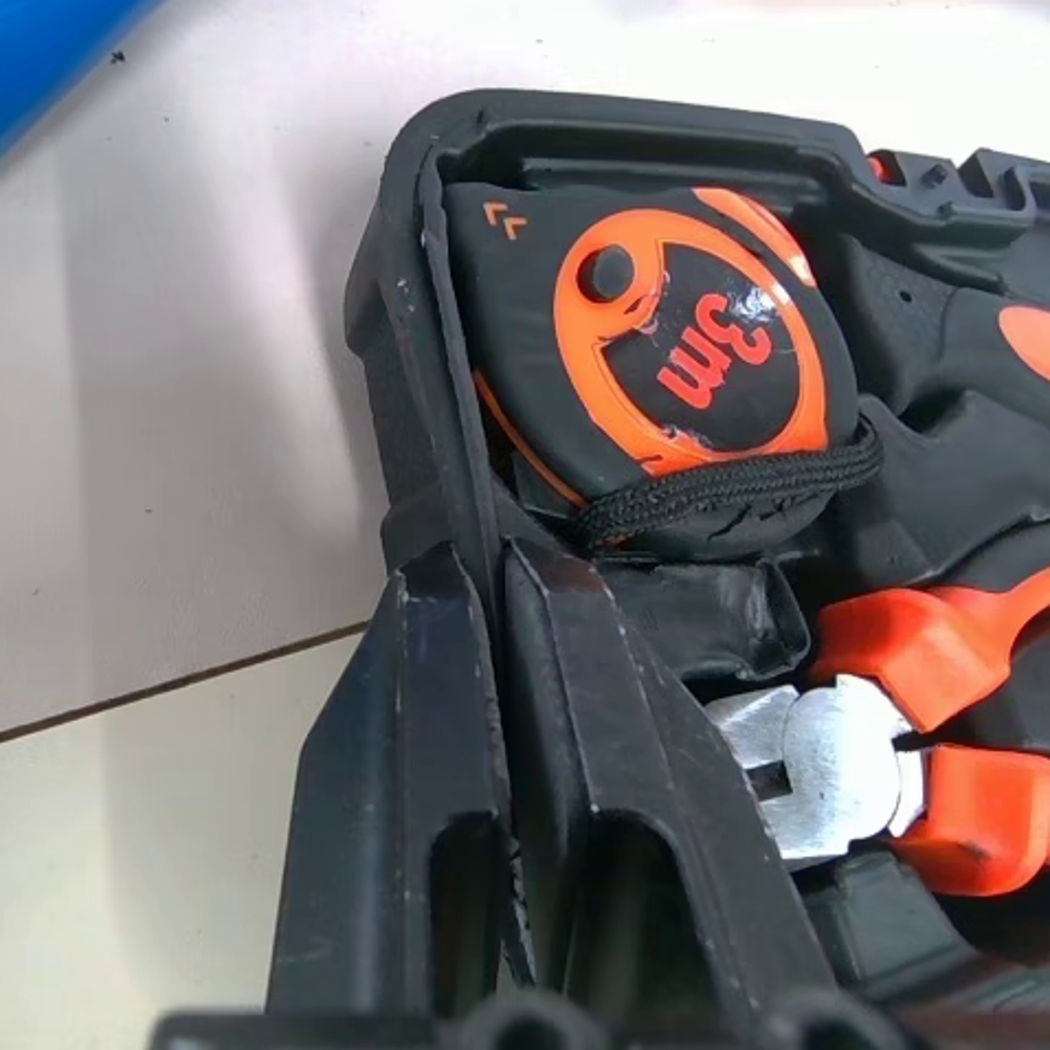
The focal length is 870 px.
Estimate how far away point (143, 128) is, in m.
0.141
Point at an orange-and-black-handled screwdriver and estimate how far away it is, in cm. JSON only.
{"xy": [928, 337], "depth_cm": 14.0}
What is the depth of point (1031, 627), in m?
0.120
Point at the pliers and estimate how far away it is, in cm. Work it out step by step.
Location: (840, 765)
Endpoints: (900, 590), (1019, 885)
Apparent size = √((1019 − 900)² + (885 − 590)²) = 318 px
Real size ≈ 3.8 cm
Depth = focal length × real size / apparent size = 870 × 3.8 / 318 = 10.4 cm
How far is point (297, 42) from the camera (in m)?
0.155
